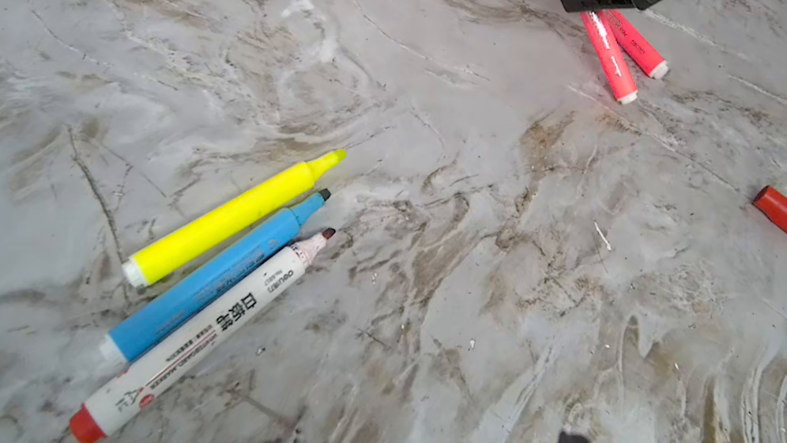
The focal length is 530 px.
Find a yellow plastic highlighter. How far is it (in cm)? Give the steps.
Pixel: (165, 255)
Edges: (127, 278), (344, 150)
Apparent size = √((344 - 127)² + (278 - 150)²) = 252 px
Physical size ≈ 12.1 cm
Distance = focal length × physical size / apparent size = 530 × 12.1 / 252 = 25.4 cm
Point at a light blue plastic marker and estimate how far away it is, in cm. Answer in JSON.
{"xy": [160, 317], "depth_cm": 23.1}
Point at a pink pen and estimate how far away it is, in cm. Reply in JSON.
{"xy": [623, 31], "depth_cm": 42.8}
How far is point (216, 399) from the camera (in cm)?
23.0
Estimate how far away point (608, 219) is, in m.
0.335
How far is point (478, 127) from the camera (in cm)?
35.2
